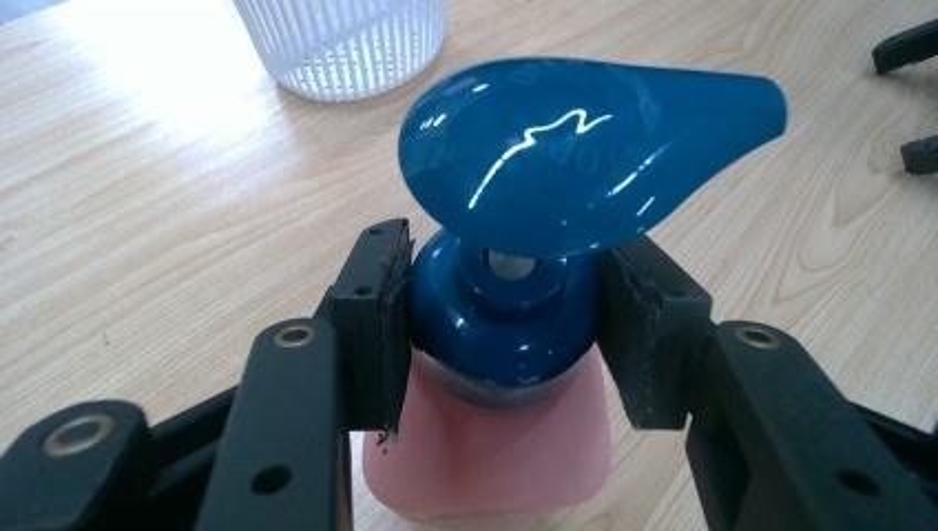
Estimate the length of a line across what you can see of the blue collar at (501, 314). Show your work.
True size ≈ 3.7 cm
Opposite edges: (412, 300), (593, 329)
Apparent size = sqrt((593 - 412)^2 + (329 - 300)^2) = 183 px
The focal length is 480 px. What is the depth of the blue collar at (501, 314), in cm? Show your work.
Distance from the camera = focal length * true size / apparent size = 480 * 3.7 / 183 = 9.7 cm
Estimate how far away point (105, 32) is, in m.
0.346
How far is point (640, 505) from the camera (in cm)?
19.6
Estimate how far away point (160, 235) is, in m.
0.258
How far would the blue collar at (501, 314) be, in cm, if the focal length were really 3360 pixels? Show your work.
Distance from the camera = focal length * true size / apparent size = 3360 * 3.7 / 183 = 67.9 cm
